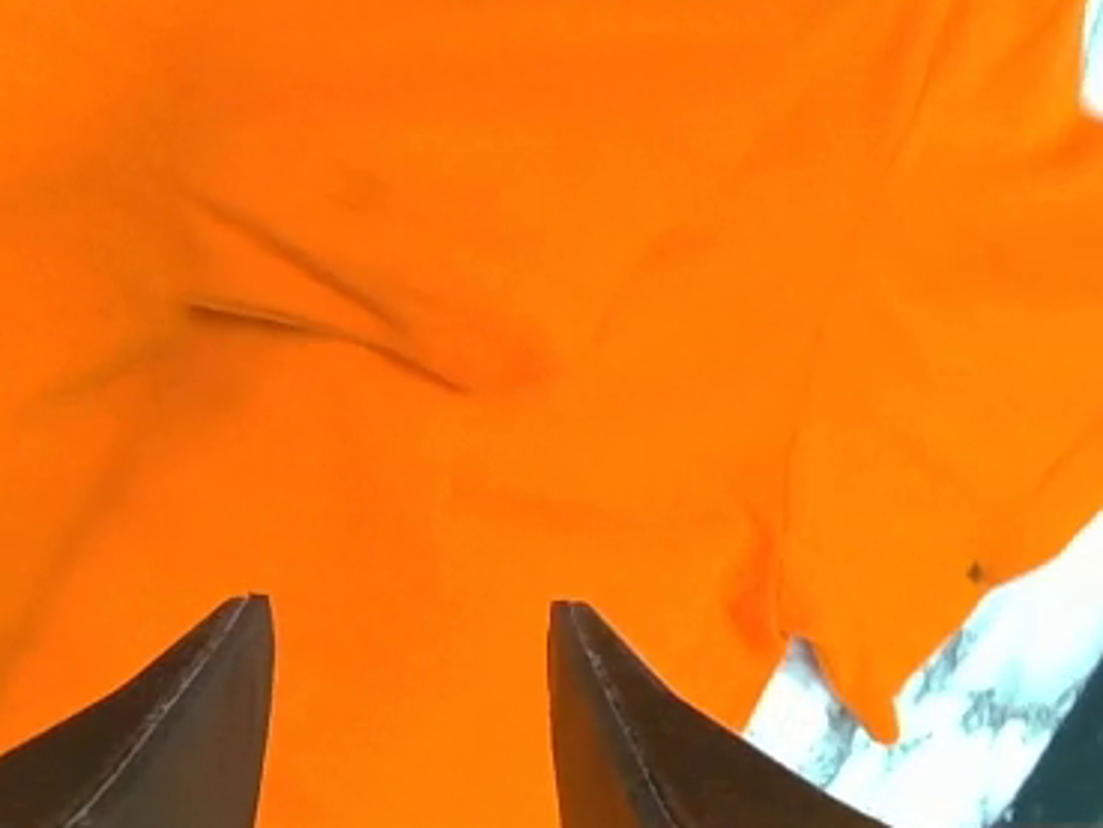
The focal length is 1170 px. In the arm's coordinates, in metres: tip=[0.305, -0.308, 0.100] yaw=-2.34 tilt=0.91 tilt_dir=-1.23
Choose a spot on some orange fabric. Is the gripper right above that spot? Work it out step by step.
Orange fabric: at (422, 192)
Spot straight below the gripper: (214, 545)
Gap right in the picture ~ 0.039 m
Gap up in the picture ~ 0.065 m
Picture right, in the arm's axes = (cos(yaw), sin(yaw)) = (cos(-2.34), sin(-2.34)) = (-0.696, -0.718)
Picture up, in the arm's axes = (-sin(yaw), cos(yaw)) = (0.718, -0.696)
Move = gap right * picture right + gap up * picture up = 0.039 * (-0.696, -0.718) + 0.065 * (0.718, -0.696) = (0.020, -0.073) m
Target = tip + move = (0.305, -0.308) + (0.020, -0.073) = (0.325, -0.381) m
Distance to move = sqrt(0.020**2 + (-0.073)**2) = 0.076 m
Lined up (within 0.02 m)? 0.076 >= 0.02, so no
